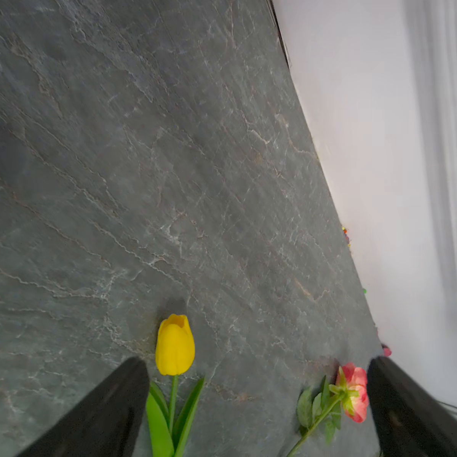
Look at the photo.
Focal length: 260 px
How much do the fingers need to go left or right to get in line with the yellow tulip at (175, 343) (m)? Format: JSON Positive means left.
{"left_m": 0.066}
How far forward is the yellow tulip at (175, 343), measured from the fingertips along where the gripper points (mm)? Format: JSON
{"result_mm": 89}
